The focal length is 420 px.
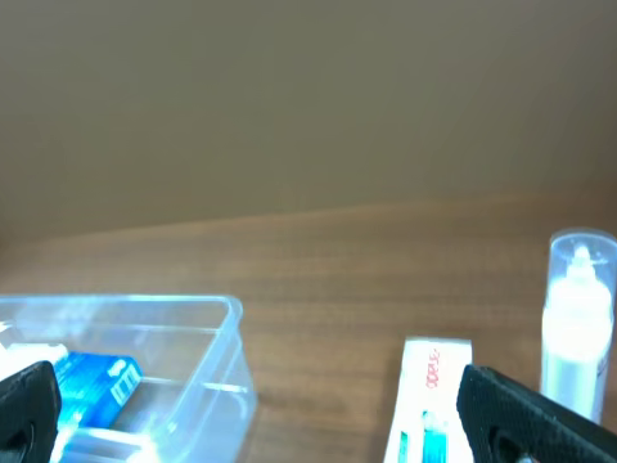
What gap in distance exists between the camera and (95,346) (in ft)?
1.324

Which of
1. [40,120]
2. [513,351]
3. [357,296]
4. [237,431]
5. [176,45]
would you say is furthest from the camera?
[40,120]

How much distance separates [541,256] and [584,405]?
0.245m

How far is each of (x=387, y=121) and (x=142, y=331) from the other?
1.332 ft

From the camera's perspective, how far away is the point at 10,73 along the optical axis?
0.644m

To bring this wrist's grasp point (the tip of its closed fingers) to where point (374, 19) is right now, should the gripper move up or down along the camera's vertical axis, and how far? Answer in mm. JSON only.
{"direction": "up", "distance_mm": 290}

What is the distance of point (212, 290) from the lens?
526 millimetres

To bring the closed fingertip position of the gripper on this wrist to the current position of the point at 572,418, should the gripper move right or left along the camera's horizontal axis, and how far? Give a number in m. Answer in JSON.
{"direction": "right", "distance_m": 0.052}

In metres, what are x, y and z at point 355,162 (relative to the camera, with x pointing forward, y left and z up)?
(0.611, -0.066, 0.099)

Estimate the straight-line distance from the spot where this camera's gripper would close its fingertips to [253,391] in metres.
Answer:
0.275

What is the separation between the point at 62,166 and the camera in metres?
0.723

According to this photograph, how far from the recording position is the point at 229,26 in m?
0.543

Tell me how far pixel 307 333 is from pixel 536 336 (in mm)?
200

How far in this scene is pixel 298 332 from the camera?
0.426 meters

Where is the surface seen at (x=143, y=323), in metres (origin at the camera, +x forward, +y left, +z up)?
(0.363, 0.149, -0.083)

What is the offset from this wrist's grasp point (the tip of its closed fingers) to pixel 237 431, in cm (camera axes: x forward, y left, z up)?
(22.0, 4.6, -11.8)

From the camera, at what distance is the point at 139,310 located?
358 millimetres

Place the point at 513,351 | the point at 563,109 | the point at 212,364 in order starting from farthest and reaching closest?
the point at 563,109 → the point at 513,351 → the point at 212,364

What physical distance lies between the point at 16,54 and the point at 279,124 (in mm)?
447

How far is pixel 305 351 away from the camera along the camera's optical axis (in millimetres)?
400

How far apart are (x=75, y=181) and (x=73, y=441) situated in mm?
608

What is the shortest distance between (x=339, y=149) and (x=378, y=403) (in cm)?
37.1

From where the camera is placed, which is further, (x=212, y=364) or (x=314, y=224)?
(x=314, y=224)

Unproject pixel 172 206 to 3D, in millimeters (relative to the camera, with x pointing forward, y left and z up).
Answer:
(719, 240, 44)

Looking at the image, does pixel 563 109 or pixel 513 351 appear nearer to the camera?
pixel 513 351

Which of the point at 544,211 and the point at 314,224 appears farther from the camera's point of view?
the point at 314,224

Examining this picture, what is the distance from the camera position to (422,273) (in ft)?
1.553
